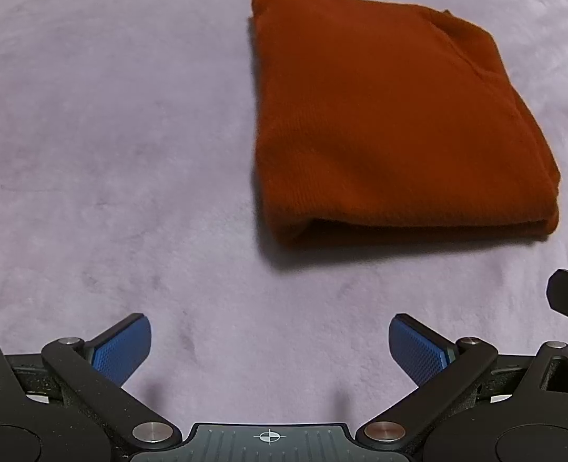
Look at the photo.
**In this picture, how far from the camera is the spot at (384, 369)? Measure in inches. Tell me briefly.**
The distance between the lens and the spot at (384, 369) is 8.4 inches.

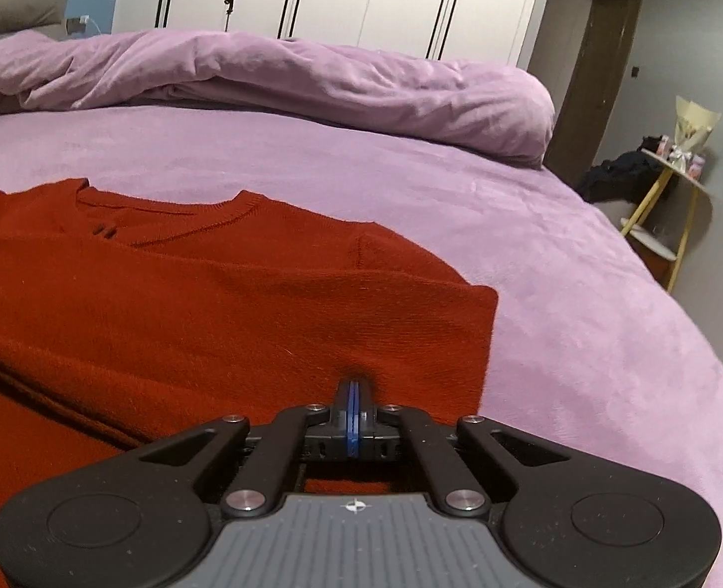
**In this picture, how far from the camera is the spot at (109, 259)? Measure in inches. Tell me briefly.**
The distance between the lens and the spot at (109, 259) is 6.9 inches.

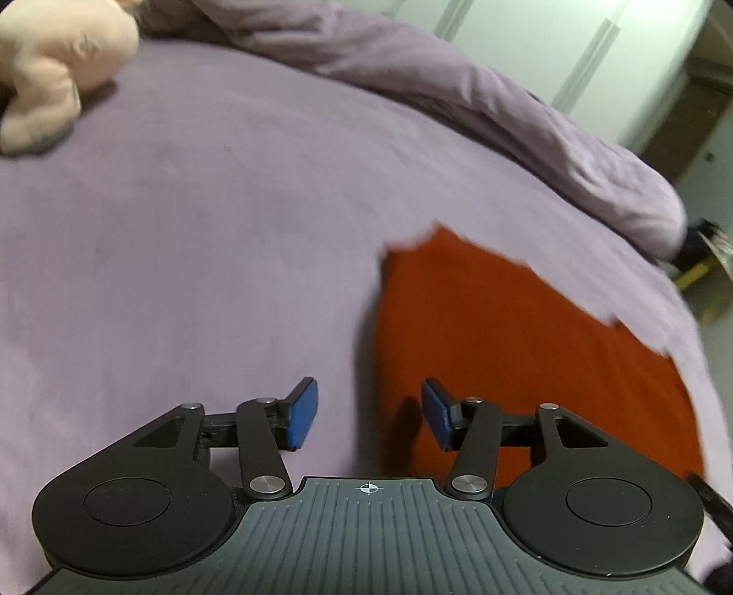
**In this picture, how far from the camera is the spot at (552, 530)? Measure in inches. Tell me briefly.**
The distance between the lens and the spot at (552, 530) is 1.7 inches.

